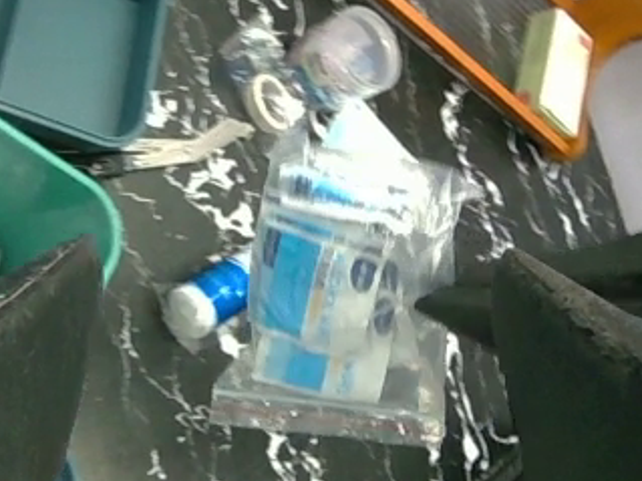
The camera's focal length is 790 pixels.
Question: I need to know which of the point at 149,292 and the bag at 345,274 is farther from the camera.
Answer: the point at 149,292

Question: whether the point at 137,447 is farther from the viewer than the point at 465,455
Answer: no

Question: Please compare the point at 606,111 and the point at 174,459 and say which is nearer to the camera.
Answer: the point at 174,459

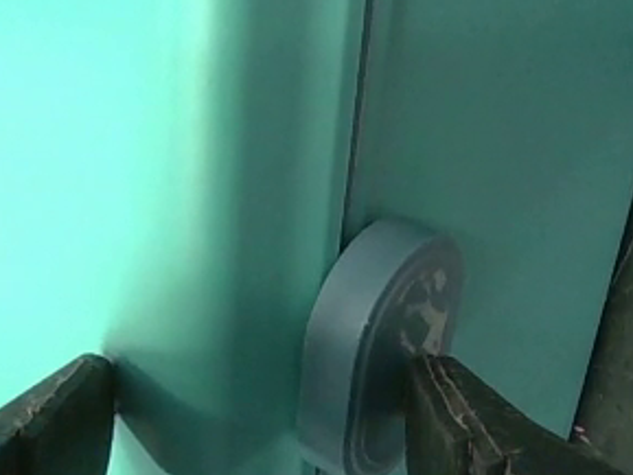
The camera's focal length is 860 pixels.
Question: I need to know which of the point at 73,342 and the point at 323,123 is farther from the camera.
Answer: the point at 73,342

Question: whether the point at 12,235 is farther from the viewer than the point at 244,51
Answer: yes

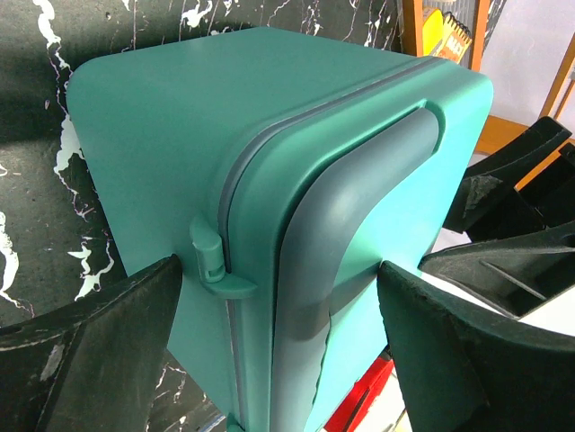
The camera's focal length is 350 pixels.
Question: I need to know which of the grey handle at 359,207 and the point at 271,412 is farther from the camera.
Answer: the point at 271,412

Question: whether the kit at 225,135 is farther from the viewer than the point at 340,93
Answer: no

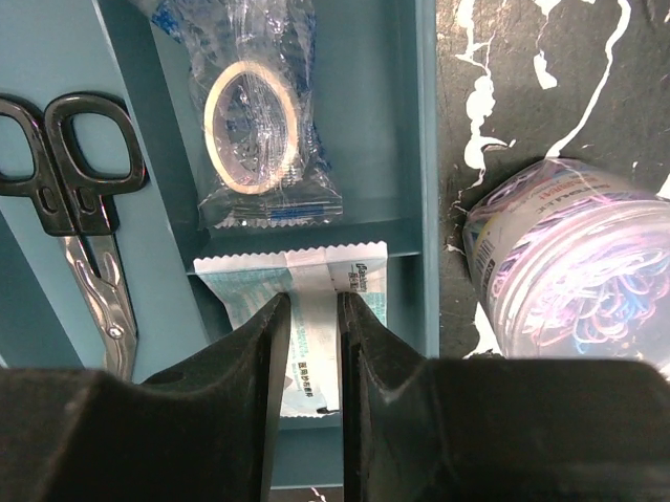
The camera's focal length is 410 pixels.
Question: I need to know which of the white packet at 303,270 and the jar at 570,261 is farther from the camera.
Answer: the white packet

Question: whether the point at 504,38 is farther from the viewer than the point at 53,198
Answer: no

